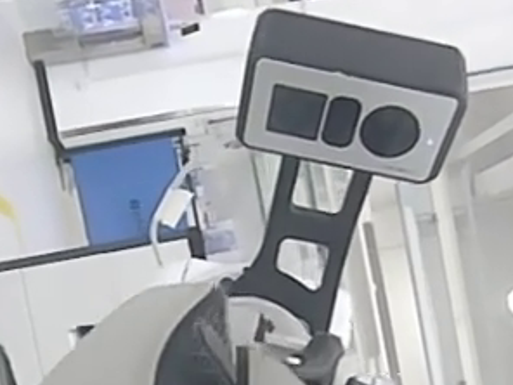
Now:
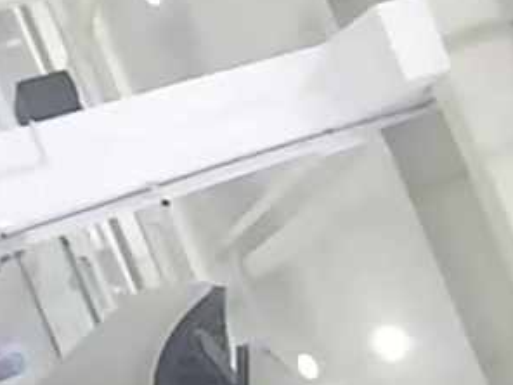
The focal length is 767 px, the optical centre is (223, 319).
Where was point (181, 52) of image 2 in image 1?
out of view
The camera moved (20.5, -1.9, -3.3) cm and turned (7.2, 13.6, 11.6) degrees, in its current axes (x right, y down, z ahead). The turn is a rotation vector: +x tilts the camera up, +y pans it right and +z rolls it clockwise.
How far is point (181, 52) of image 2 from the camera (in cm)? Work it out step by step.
Same point in image 1: out of view, so can't triangulate
Estimated depth ≈ 457.9 cm
